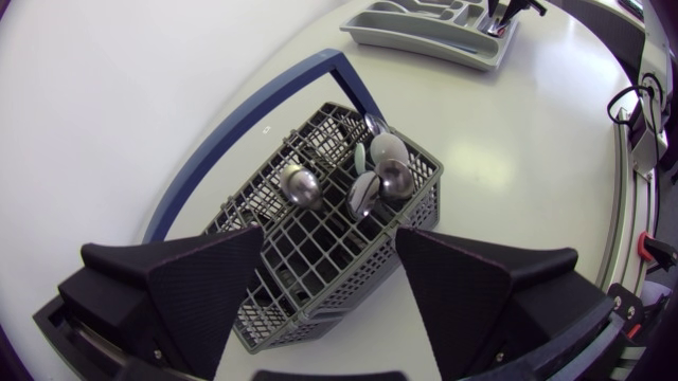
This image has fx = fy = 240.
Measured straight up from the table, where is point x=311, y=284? Point x=311, y=284 is 4.5 inches above the table.
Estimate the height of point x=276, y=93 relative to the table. Point x=276, y=93 is 8.4 inches above the table.
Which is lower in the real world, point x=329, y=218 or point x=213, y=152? The one that's lower is point x=329, y=218.
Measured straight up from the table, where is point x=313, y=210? Relative to the table, the height of point x=313, y=210 is 4.7 inches.
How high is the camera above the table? The lens's height over the table is 11.0 inches.
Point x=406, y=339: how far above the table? Measured up from the table, point x=406, y=339 is at 0.0 inches.
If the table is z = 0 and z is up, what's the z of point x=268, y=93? Relative to the table, the height of point x=268, y=93 is 8.5 inches.
